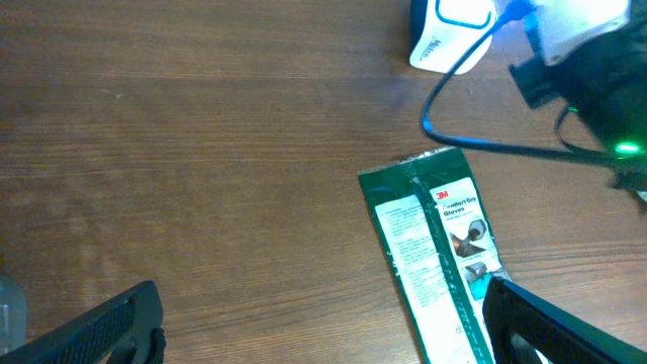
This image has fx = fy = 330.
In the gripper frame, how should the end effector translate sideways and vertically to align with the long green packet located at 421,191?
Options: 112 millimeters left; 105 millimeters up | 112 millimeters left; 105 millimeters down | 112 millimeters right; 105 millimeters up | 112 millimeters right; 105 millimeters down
112 millimeters right; 105 millimeters down
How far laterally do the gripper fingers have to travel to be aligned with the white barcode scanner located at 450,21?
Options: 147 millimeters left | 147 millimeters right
147 millimeters right
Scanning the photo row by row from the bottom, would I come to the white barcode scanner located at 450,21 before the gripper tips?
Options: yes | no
no
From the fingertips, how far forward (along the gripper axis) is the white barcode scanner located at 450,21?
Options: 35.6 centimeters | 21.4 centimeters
35.6 centimeters
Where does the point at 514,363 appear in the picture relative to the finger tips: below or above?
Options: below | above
below
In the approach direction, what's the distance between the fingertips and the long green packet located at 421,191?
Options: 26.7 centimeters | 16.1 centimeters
26.7 centimeters
